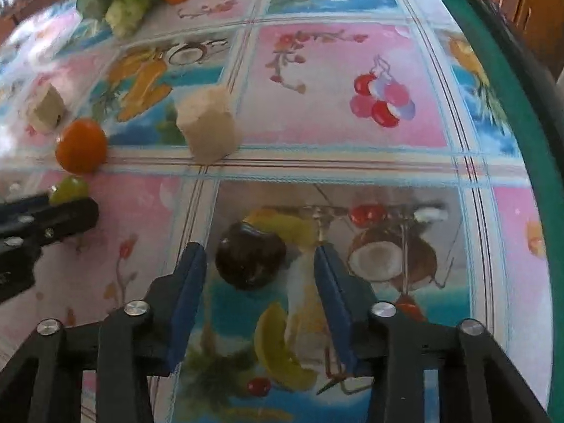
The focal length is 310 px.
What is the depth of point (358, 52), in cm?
19.6
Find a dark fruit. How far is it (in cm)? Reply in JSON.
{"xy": [250, 256], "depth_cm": 11.3}
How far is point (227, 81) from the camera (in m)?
0.20
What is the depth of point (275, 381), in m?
0.10
